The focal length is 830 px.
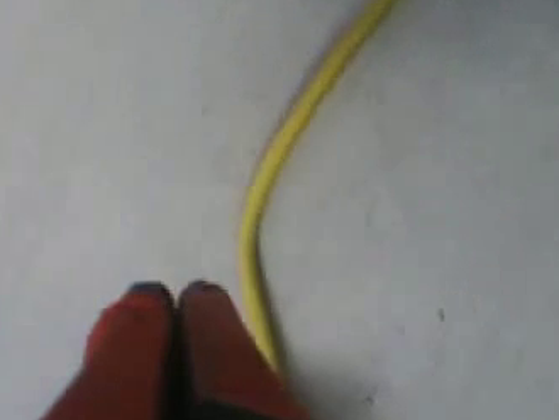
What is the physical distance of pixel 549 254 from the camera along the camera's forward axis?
0.648 feet

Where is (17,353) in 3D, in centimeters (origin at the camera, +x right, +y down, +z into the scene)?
(-6.2, 3.4, 19.8)

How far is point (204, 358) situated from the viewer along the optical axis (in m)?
0.095

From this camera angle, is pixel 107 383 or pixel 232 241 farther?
pixel 232 241

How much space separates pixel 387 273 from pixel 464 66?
0.165ft

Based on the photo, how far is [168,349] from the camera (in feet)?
0.318

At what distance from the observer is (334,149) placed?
0.645 feet

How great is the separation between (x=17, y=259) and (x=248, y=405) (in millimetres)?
125

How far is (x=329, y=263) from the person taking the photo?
7.77 inches

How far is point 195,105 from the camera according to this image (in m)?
0.196

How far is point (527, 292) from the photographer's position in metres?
0.198

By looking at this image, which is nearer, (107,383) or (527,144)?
(107,383)

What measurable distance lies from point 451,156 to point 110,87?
0.265 feet

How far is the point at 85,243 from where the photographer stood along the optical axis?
7.76 inches

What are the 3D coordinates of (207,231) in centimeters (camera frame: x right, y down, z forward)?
(-1.7, 0.5, 19.7)

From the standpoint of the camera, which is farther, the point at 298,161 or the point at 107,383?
the point at 298,161

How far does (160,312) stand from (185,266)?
92 mm

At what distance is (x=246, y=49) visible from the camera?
0.643 feet

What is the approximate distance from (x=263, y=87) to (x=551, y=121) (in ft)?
0.211

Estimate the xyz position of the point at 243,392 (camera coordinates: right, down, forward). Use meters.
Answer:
(-0.004, 0.019, 0.089)

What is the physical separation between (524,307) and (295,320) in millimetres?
50
